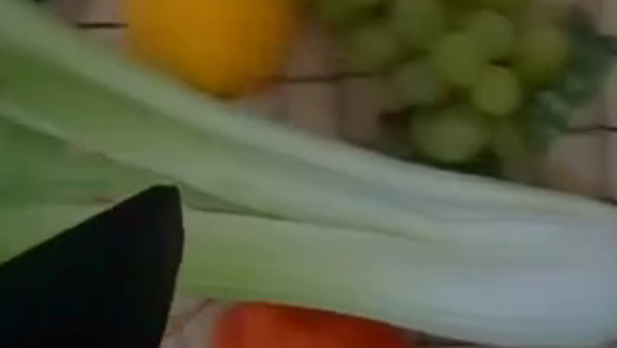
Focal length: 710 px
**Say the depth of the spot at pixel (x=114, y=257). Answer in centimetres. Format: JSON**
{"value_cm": 8.5}

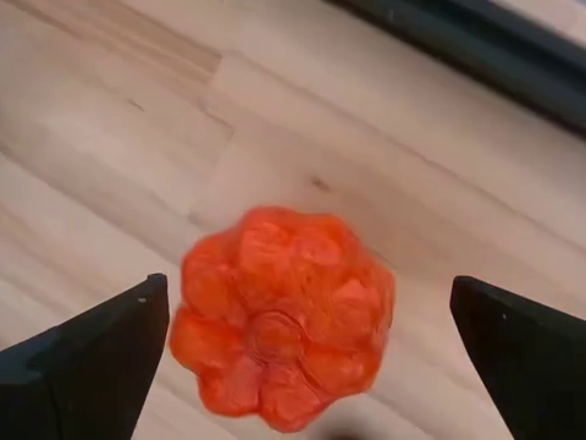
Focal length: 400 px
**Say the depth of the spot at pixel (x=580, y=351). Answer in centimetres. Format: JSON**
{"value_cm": 6.8}

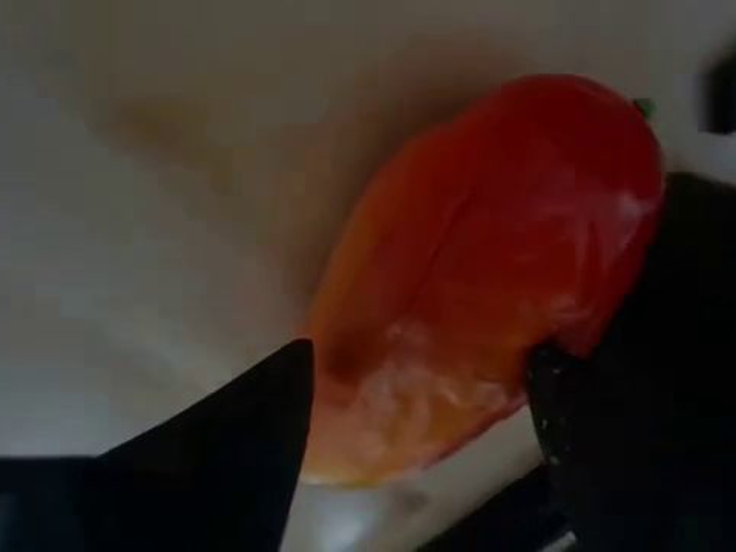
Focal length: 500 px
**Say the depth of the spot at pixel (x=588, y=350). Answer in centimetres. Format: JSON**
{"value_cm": 11.5}

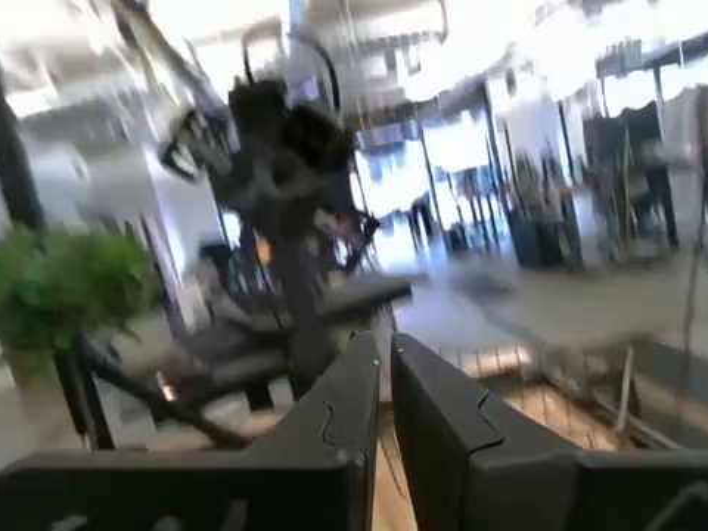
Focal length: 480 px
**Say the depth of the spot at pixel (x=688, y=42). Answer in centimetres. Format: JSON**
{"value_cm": 380.5}

